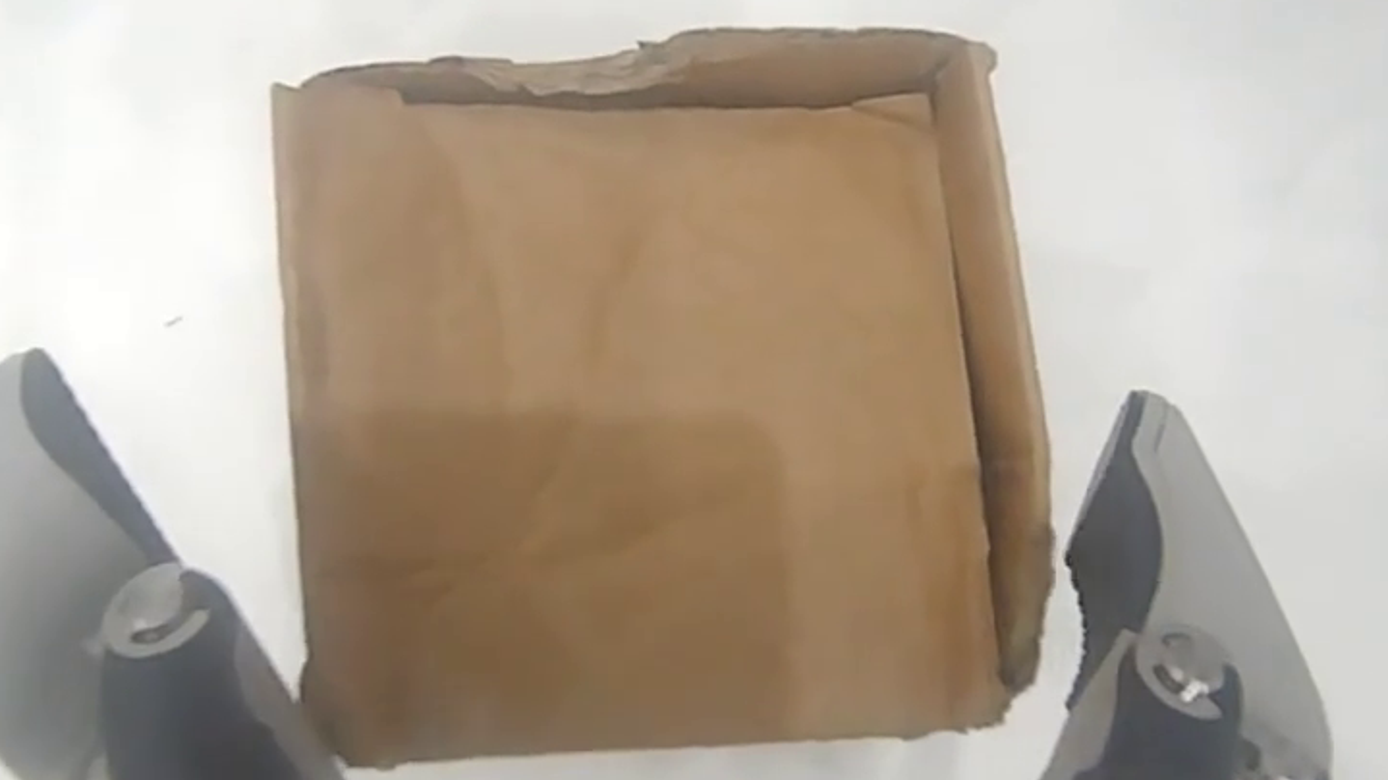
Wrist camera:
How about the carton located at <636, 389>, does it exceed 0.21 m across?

no

